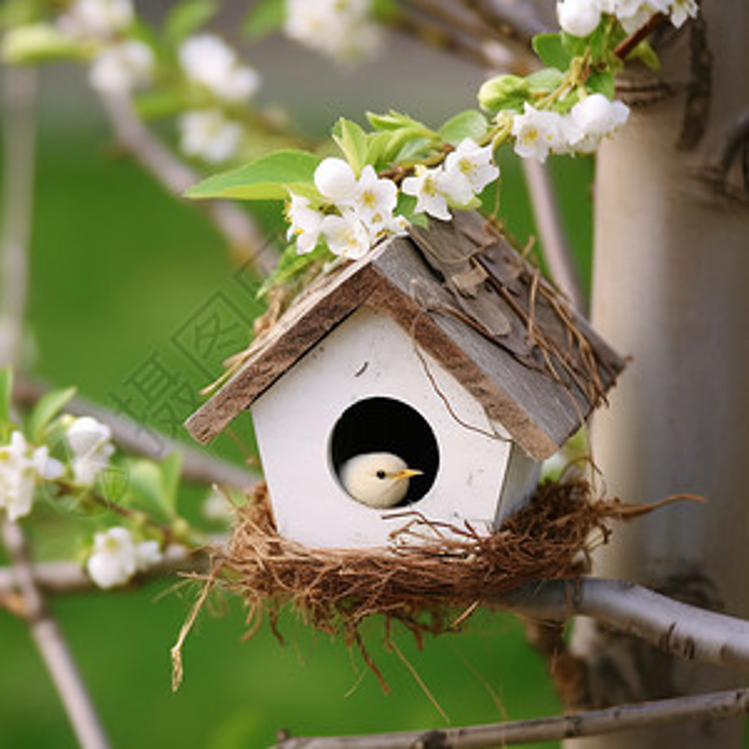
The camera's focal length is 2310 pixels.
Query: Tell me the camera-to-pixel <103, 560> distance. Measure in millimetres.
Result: 977
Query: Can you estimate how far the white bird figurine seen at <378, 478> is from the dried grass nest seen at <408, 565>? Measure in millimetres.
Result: 57
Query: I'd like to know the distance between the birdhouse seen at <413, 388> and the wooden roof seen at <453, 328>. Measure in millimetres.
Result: 39
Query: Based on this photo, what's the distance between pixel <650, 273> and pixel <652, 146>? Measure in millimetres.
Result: 54
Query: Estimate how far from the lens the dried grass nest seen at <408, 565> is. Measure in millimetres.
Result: 867
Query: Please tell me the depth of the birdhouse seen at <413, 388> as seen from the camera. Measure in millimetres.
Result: 888
